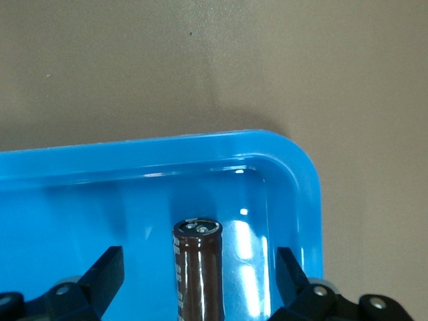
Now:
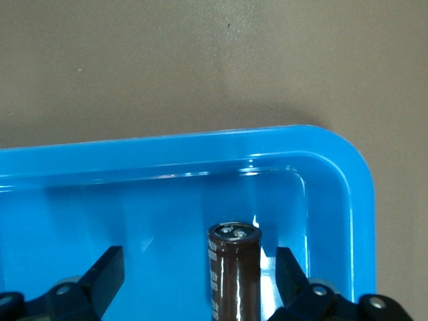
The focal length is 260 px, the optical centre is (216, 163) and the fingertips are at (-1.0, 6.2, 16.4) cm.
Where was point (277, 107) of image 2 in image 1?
[237, 111]
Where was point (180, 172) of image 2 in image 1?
[150, 172]
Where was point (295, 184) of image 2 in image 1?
[255, 183]
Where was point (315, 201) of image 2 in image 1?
[273, 198]
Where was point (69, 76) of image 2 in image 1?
[38, 81]
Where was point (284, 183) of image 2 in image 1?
[245, 182]
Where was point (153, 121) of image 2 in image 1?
[122, 125]
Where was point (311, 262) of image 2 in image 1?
[271, 254]
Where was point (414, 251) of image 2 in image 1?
[363, 241]
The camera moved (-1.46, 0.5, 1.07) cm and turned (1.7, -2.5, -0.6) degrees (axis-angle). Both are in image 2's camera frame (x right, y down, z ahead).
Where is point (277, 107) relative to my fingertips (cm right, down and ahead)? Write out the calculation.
Match in image 1: (237, 111)
Lens distortion: small
Corrected for the turn = (237, 111) rotated by (-1.7, 2.5, 0.6) degrees = (249, 119)
Shift in x = 249 - 277 = -28 px
Pixels from centre = 249 - 216 = 33 px
Depth = (focal length * move right - pixels from centre * move ahead) / shift = (260 * (-1.46) - 33 * 1.07) / (-28) = (-379.6 - 35.31) / (-28) = -414.91 / (-28) = 14.8 cm
Right of the camera = (x - centre x) * depth / focal length = (277 - 216) * 14.8 / 260 = 3.5 cm
Down from the camera = (y - centre y) * depth / focal length = (107 - 163) * 14.8 / 260 = -3.2 cm
From the fingertips = (right, down, depth) - fingertips = (3.5, -3.2, 14.8) - (-1.0, 6.2, 16.4) = (4.5, -9.4, -1.6) cm
Between the fingers? no
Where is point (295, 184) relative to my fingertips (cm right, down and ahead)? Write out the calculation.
Match in image 1: (255, 183)
Lens distortion: small
Corrected for the turn = (255, 183) rotated by (-1.7, 2.5, 0.6) degrees = (267, 191)
Shift in x = 267 - 295 = -28 px
Pixels from centre = 267 - 216 = 51 px
Depth = (focal length * move right - pixels from centre * move ahead) / shift = (260 * (-1.46) - 51 * 1.07) / (-28) = (-379.6 - 54.57) / (-28) = -434.17 / (-28) = 15.5 cm
Right of the camera = (x - centre x) * depth / focal length = (295 - 216) * 15.5 / 260 = 4.7 cm
Down from the camera = (y - centre y) * depth / focal length = (184 - 163) * 15.5 / 260 = 1.3 cm
From the fingertips = (right, down, depth) - fingertips = (4.7, 1.3, 15.5) - (-1.0, 6.2, 16.4) = (5.7, -4.9, -0.9) cm
Between the fingers? no
